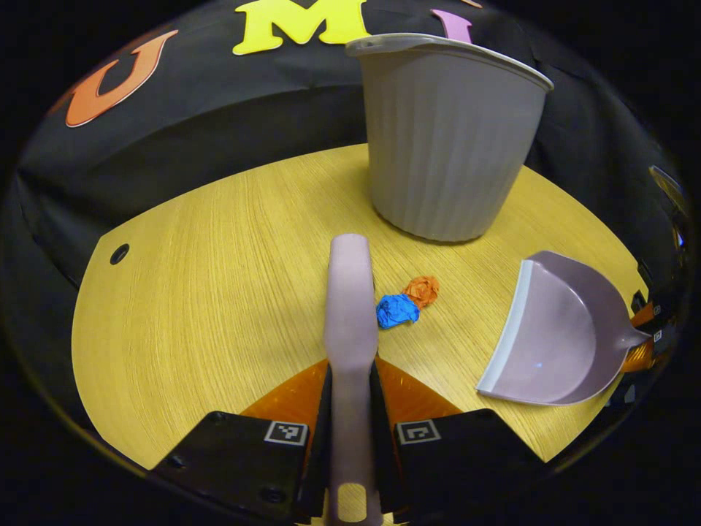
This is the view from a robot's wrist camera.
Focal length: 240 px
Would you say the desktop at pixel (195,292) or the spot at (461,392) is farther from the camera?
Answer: the desktop at pixel (195,292)
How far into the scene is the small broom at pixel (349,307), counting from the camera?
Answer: 14.5 cm
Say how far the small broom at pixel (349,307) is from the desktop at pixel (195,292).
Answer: 17.7 cm
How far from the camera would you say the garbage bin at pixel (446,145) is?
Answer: 14.8 cm
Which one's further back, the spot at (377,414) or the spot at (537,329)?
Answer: the spot at (537,329)
